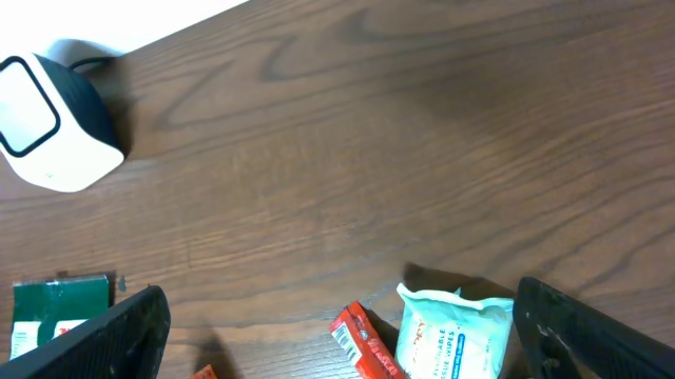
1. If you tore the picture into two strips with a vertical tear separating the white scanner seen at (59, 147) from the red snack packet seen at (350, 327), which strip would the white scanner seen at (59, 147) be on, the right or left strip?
Left.
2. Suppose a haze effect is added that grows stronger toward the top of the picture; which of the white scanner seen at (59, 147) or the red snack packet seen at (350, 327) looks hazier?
The white scanner.
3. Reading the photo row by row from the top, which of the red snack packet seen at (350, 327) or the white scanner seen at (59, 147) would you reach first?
The white scanner.
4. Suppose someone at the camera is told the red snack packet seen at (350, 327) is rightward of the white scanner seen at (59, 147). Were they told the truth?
Yes.
